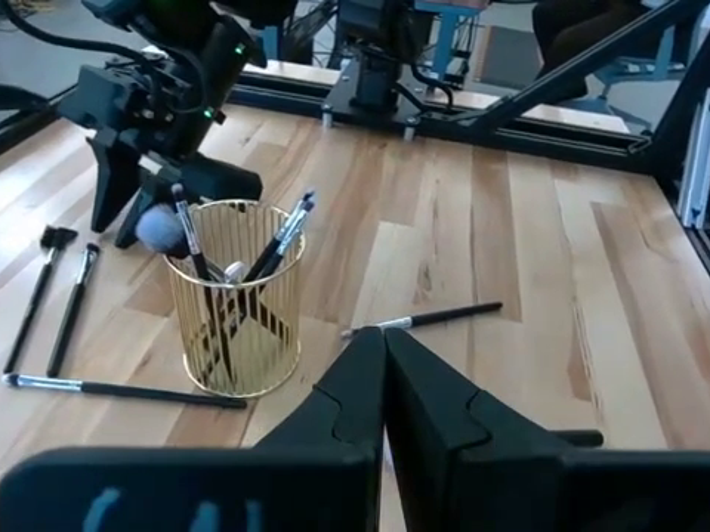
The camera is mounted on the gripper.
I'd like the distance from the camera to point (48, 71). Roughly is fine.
~2.65 metres
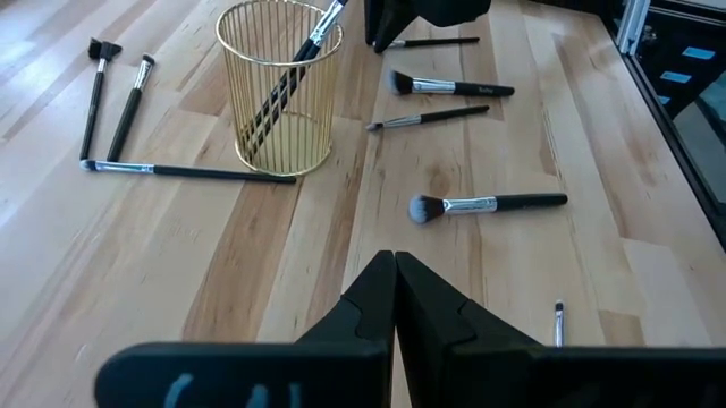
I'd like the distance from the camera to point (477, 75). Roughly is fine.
~0.41 metres
